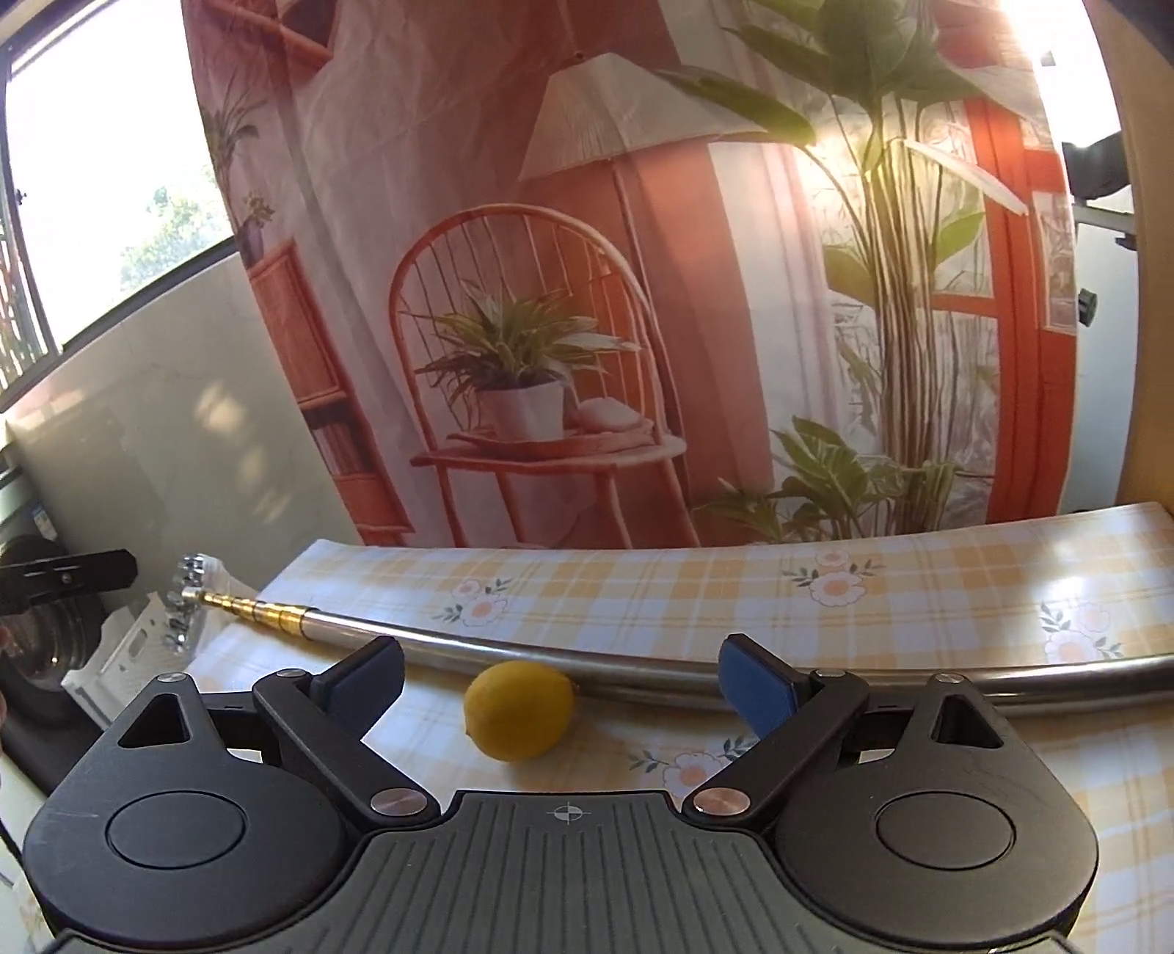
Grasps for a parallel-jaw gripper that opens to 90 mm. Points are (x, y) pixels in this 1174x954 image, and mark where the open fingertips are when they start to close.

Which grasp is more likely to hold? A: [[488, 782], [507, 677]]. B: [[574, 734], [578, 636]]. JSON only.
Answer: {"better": "A", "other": "slips"}

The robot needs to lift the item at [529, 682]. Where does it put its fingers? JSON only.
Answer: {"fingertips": [[453, 733], [599, 696]]}

